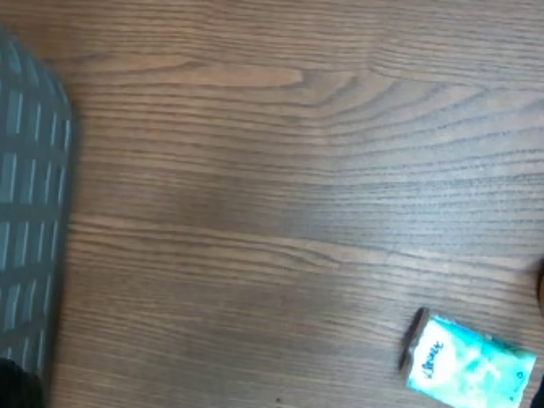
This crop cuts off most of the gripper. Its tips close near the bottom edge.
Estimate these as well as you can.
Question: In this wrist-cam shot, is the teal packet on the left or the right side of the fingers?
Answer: right

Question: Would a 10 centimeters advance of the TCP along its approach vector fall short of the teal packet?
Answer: yes

